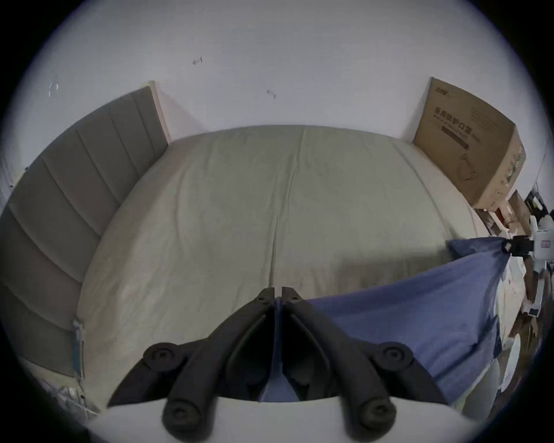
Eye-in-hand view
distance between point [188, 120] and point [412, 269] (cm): 107
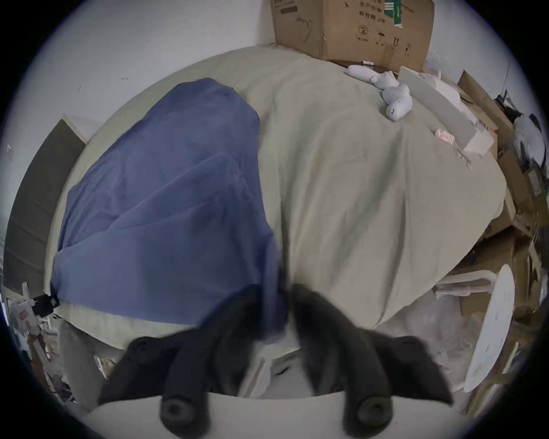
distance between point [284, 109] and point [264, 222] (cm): 17
